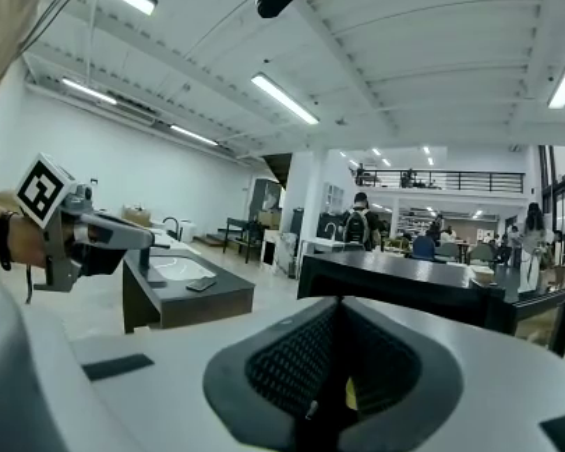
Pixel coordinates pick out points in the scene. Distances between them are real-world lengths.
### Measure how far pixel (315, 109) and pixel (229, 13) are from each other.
roughly 229.9 cm

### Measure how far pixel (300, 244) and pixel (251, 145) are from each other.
roughly 313.1 cm

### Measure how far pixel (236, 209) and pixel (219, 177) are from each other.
roughly 108.7 cm

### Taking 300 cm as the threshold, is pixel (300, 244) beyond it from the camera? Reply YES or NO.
YES

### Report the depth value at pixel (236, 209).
665.7 cm, roughly.

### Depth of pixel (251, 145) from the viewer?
Roughly 586.9 cm.

